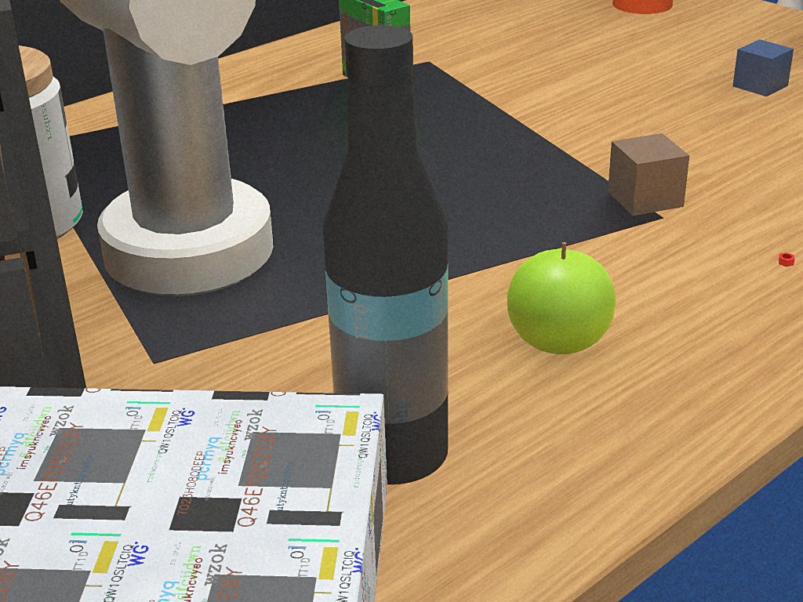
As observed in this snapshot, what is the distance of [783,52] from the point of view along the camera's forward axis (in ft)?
3.434

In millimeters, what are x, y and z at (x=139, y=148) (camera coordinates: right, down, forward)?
(-165, -96, 764)

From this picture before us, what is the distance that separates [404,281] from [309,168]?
0.402 meters

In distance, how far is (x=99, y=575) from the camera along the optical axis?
0.491m

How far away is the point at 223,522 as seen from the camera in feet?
1.695

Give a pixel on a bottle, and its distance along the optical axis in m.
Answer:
(389, 259), 0.558 m

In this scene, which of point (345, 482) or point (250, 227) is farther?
point (250, 227)

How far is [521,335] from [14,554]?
0.326 m

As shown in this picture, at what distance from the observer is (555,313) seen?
69.1 centimetres

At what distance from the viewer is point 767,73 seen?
3.419ft

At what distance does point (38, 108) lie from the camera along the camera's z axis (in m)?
0.805

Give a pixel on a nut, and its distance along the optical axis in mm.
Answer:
(786,259), 805 mm

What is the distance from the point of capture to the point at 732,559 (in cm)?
167.7

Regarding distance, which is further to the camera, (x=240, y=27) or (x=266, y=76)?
(x=266, y=76)

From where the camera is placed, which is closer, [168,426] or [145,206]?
[168,426]

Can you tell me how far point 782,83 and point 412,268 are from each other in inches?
24.49

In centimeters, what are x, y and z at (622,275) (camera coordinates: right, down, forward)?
(14.6, -1.7, 80.3)

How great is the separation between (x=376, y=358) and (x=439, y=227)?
0.072 m

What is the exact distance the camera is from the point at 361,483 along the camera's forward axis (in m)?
0.536
